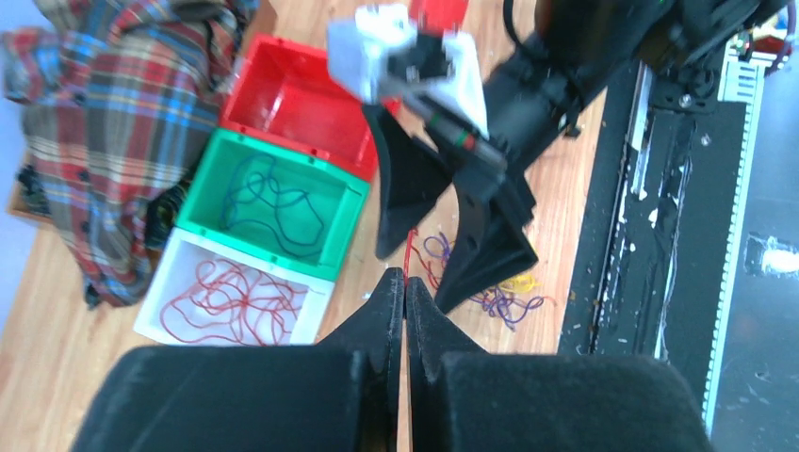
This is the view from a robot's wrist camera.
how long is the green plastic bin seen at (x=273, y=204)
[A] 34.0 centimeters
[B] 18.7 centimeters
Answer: B
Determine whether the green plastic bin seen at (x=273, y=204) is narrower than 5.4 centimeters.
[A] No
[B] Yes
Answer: A
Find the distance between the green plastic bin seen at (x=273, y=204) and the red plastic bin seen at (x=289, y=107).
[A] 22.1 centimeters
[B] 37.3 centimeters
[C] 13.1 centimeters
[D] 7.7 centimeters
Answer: C
